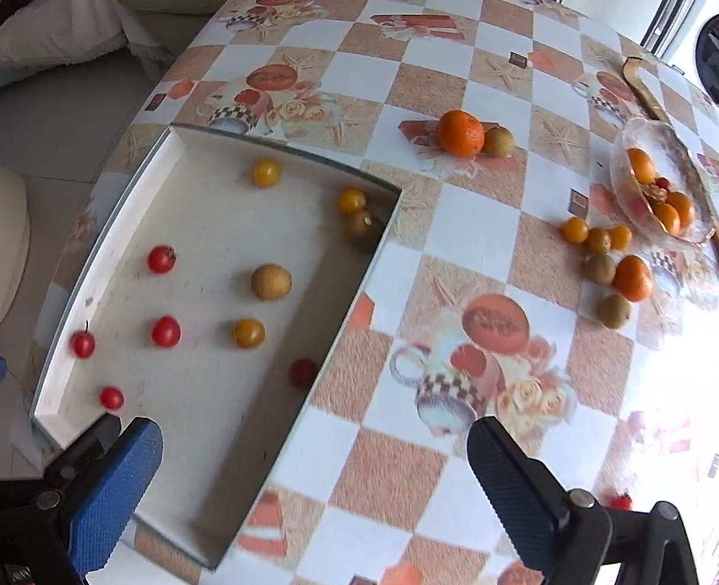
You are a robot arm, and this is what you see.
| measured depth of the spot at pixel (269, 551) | 212 mm. |
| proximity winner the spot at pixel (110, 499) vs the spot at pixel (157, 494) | The spot at pixel (110, 499). |
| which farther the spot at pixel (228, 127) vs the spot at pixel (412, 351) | The spot at pixel (228, 127). |
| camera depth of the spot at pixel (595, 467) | 218 mm. |
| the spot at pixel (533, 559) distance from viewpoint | 64 mm. |
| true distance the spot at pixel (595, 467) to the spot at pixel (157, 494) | 344 mm. |
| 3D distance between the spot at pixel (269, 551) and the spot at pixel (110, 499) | 203 mm. |
